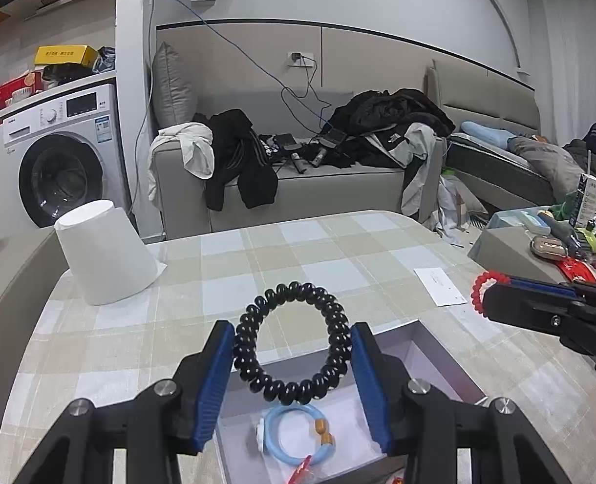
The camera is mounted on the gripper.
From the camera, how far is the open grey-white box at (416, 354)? 24.1 centimetres
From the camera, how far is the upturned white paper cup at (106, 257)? 32.7 centimetres
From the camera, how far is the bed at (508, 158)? 150.2 centimetres
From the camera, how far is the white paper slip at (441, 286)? 38.4 centimetres
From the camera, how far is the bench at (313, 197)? 121.1 centimetres
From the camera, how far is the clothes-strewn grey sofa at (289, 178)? 116.5 centimetres
